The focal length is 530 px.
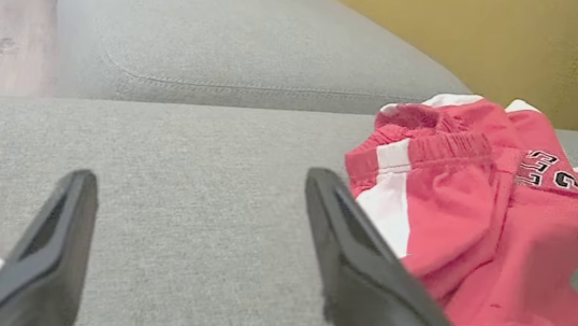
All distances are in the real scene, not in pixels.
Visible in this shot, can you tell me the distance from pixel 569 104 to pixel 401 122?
1.582ft

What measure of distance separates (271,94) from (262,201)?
1.104 feet

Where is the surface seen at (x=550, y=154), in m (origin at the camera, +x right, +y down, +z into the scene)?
(0.187, -0.007, 0.413)

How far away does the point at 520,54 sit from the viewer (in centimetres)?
80.0

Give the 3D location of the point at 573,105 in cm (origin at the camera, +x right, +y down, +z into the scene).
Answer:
(38.3, -7.9, 77.7)

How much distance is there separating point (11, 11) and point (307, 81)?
4.684 feet

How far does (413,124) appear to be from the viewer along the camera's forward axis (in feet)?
1.32

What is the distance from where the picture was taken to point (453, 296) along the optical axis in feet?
0.81

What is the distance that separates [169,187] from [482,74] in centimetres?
68.3

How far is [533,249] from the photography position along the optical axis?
0.26 m

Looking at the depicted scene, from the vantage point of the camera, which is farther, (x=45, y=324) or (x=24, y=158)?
(x=24, y=158)

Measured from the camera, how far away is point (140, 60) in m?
0.59

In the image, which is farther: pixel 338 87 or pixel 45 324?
pixel 338 87

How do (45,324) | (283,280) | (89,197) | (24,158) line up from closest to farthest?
(45,324) < (89,197) < (283,280) < (24,158)

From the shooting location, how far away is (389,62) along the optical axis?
2.487 feet

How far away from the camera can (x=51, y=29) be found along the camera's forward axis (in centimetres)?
157.6

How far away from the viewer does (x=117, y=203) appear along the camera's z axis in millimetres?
272

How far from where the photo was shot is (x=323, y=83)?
66.6cm

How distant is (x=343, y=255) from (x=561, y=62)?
778 mm

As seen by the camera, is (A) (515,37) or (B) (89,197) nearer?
(B) (89,197)

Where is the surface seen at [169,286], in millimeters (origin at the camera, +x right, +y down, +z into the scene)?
(-53, 56, 231)

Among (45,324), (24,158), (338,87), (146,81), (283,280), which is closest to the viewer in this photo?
(45,324)

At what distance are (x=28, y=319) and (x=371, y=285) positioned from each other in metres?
0.05
